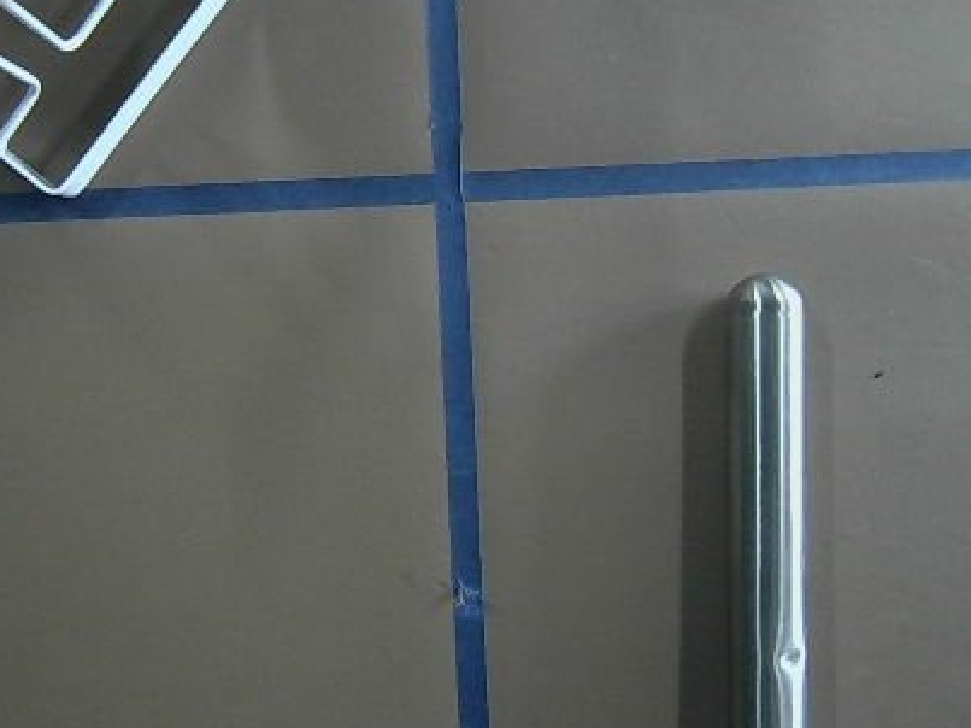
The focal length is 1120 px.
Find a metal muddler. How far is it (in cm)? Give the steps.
Pixel: (767, 343)
Edge pixels: (731, 586), (803, 586)
Size in pixels = 803 - 731 = 72 px
Physical size: about 2.2 cm
Distance from the camera = focal length * physical size / size in pixels = 1120 * 2.2 / 72 = 34.2 cm
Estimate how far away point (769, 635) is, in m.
0.352
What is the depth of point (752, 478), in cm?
35.4
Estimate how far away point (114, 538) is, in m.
0.361
